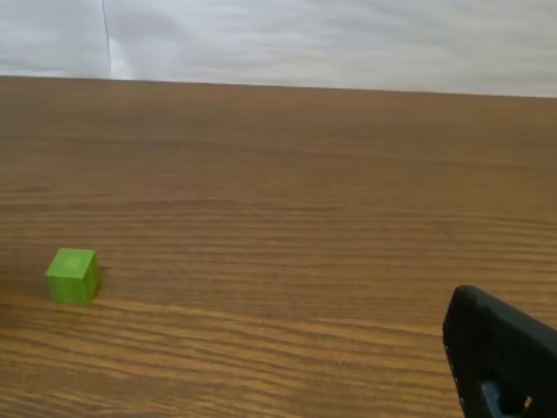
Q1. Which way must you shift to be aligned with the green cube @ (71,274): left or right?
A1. left

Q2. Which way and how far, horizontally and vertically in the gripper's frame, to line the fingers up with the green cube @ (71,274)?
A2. Left: 9.6 cm, then down: 13.3 cm

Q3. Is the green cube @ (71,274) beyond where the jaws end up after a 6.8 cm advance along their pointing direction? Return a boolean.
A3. True

